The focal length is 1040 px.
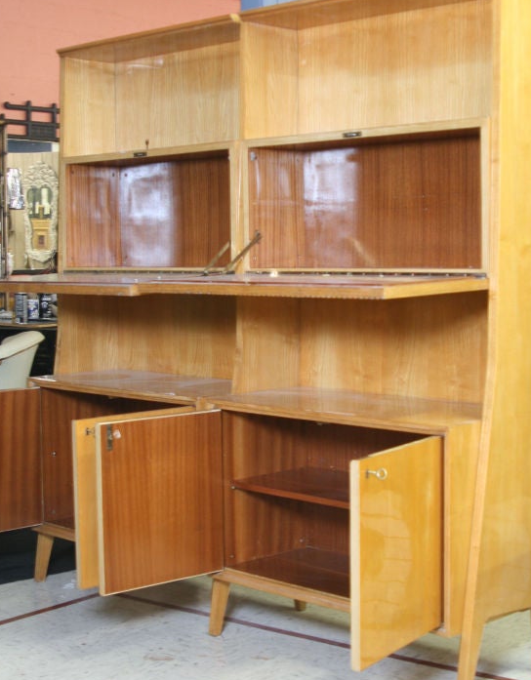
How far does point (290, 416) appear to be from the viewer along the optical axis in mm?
3308

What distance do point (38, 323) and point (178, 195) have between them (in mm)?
2517

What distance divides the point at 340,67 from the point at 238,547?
1.70 meters

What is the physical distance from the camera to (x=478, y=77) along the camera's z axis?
329 centimetres

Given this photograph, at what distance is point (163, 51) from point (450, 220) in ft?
4.62

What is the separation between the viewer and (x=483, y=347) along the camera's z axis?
131 inches

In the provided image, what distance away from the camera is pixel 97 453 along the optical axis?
10.3 feet

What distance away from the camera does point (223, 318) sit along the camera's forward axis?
13.4ft

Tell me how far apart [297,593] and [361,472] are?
2.71ft

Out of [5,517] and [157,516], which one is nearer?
[157,516]

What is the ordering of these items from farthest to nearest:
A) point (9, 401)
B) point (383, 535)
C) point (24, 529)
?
point (24, 529) → point (9, 401) → point (383, 535)

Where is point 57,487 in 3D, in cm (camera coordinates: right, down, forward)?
(-83, 59, 418)

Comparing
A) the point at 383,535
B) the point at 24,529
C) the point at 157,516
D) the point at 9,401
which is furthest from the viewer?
the point at 24,529

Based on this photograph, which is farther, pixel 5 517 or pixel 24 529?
pixel 24 529

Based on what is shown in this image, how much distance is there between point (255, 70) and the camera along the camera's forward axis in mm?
3579

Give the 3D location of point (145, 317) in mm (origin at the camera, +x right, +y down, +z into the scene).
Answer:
(-497, -93, 4334)

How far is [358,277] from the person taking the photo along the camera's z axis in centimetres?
332

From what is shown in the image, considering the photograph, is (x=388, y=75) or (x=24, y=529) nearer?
(x=388, y=75)

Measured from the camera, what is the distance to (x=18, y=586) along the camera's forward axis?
13.6ft

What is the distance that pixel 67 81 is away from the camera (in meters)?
4.21

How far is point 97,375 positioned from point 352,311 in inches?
45.8

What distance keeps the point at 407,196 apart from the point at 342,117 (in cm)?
38

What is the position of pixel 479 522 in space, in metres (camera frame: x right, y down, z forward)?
(0.62, 0.53, 3.00)
